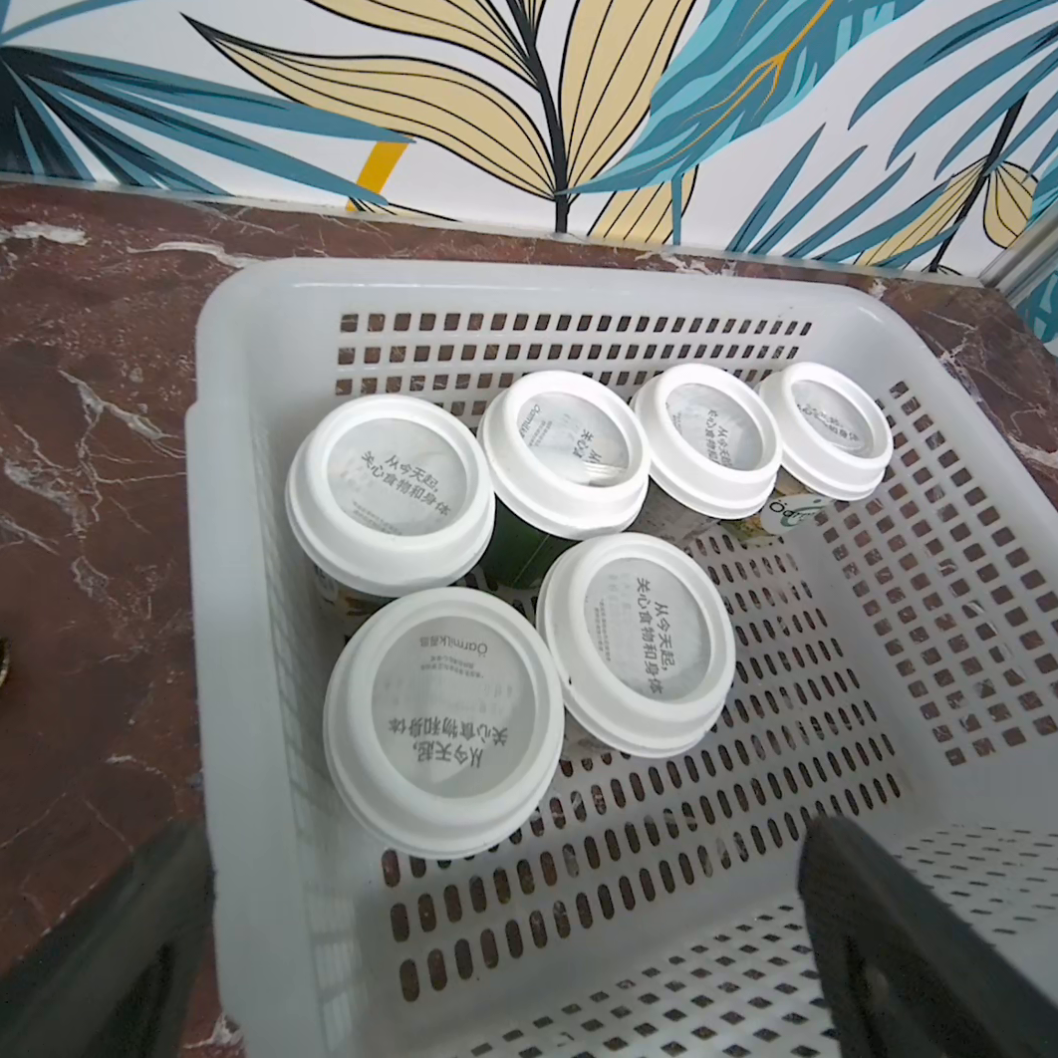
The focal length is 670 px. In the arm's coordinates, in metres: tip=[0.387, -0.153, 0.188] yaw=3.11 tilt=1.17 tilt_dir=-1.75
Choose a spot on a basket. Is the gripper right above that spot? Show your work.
Basket: at (960, 700)
Where the gripper would land: (333, 959)
Offset right in the image ≈ 0.275 m
Offset up in the image ≈ 0.099 m
Image right, in the arm's axes = (cos(yaw), sin(yaw)) = (cos(3.11), sin(3.11)) = (-1.000, 0.032)
Image up, in the arm's axes = (-sin(yaw), cos(yaw)) = (-0.032, -1.000)
Move = offset right × image right + offset up × image up = 0.275 × (-1.000, 0.032) + 0.099 × (-0.032, -1.000) = (-0.278, -0.090) m
Target = tip + move = (0.387, -0.153) + (-0.278, -0.090) = (0.109, -0.243) m
Distance to move = √((-0.278)² + (-0.090)²) = 0.292 m
Lined up (within 0.02 m)? 0.292 ≥ 0.02, so no
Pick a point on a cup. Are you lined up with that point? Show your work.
Cup: at (442, 729)
Where the gripper would land: (333, 959)
Offset right in the image ≈ 0.014 m
Offset up in the image ≈ 0.046 m
Image right, in the arm's axes = (cos(yaw), sin(yaw)) = (cos(3.11), sin(3.11)) = (-1.000, 0.032)
Image up, in the arm's axes = (-sin(yaw), cos(yaw)) = (-0.032, -1.000)
Move = offset right × image right + offset up × image up = 0.014 × (-1.000, 0.032) + 0.046 × (-0.032, -1.000) = (-0.015, -0.046) m
Target = tip + move = (0.387, -0.153) + (-0.015, -0.046) = (0.372, -0.199) m
Distance to move = √((-0.015)² + (-0.046)²) = 0.048 m
Lined up (within 0.02 m)? 0.048 ≥ 0.02, so no
